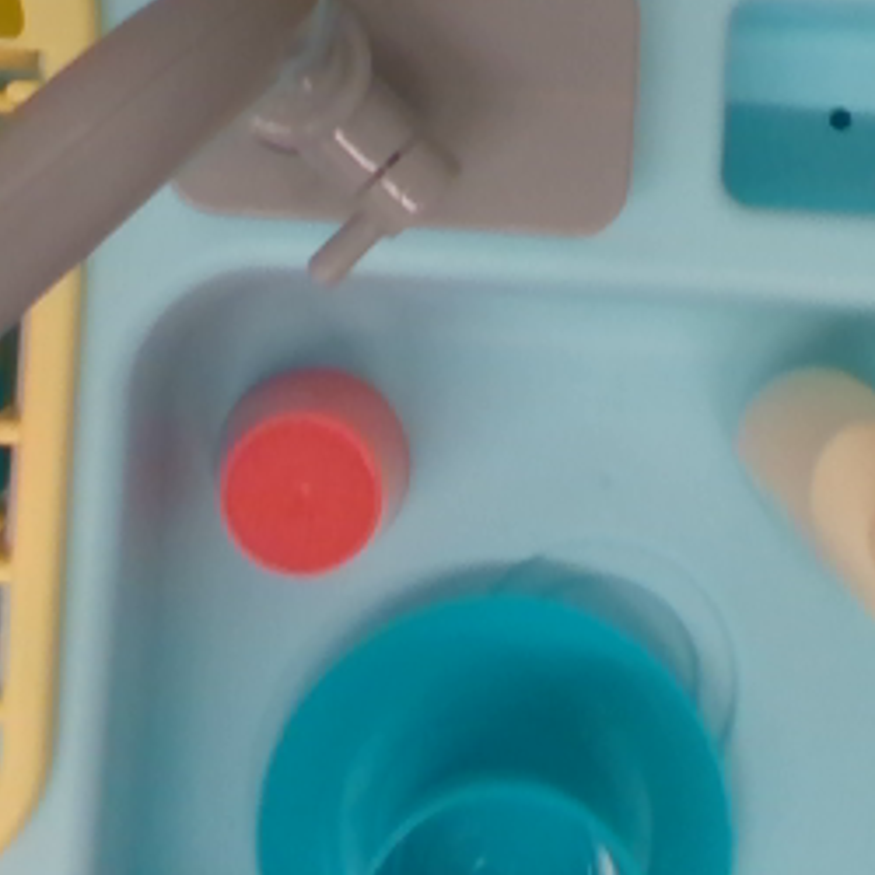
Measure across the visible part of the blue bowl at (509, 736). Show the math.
Real size ≈ 9.5 cm
Edge pixels: (264, 803), (726, 803)
Apparent size = 726 - 264 = 462 px
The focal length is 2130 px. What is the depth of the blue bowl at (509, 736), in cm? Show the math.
Distance = focal length · real size / apparent size = 2130 · 9.5 / 462 = 43.8 cm
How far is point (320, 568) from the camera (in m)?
0.399
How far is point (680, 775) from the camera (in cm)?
44.0
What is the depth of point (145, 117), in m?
0.236
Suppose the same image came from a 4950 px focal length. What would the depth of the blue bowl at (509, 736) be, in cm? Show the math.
Distance = focal length · real size / apparent size = 4950 · 9.5 / 462 = 101.8 cm
